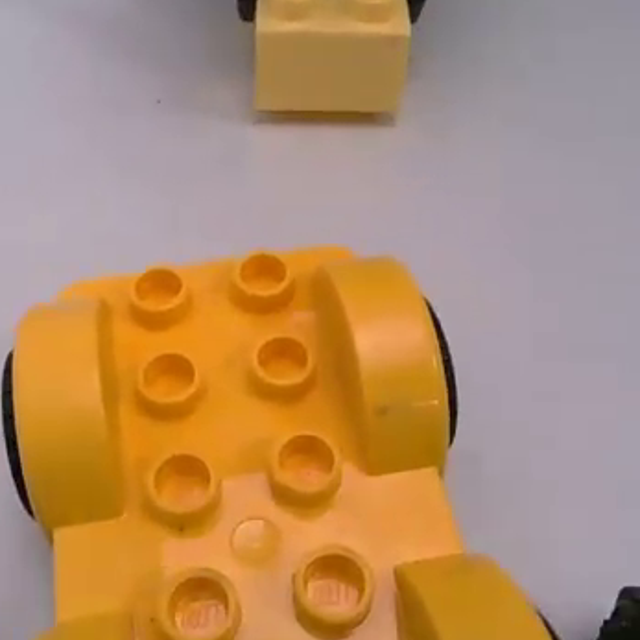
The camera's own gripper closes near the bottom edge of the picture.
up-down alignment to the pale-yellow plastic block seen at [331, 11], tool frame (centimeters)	up by 7.4
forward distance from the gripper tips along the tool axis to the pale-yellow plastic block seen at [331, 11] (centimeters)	10.1
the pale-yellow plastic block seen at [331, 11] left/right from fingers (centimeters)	right by 1.7
